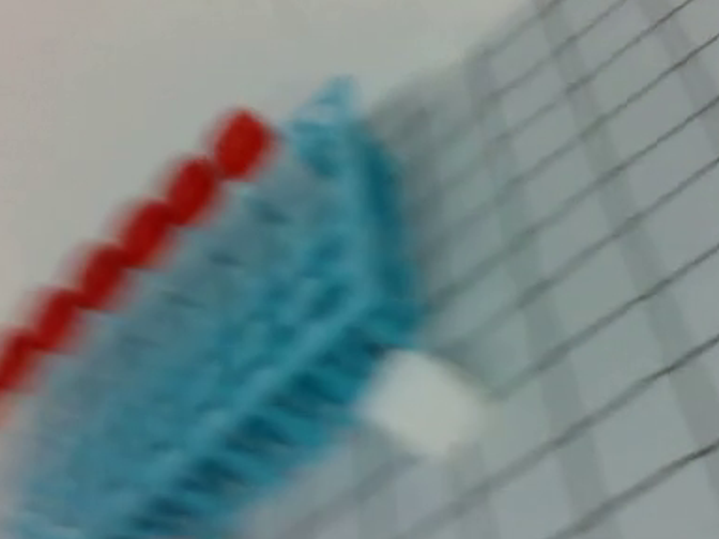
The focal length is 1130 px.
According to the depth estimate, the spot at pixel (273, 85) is 64.2 cm from the camera.
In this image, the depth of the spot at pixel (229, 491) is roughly 50.8 cm.
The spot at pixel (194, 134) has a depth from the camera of 66.0 cm.
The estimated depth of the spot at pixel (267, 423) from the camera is 48.2 cm.
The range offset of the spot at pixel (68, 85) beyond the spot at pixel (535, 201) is 14.9 cm.
